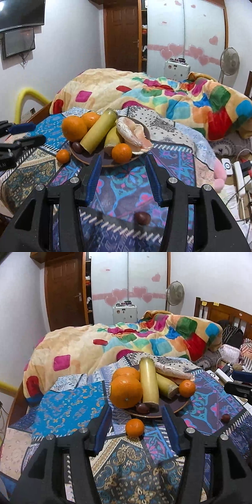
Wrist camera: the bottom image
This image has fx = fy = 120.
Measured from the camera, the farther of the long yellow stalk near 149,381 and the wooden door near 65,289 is the wooden door.
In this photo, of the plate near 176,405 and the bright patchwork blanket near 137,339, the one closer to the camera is the plate.
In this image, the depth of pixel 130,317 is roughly 1564 mm.
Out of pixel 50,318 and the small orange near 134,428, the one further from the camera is pixel 50,318.
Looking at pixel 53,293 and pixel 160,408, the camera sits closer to pixel 160,408.
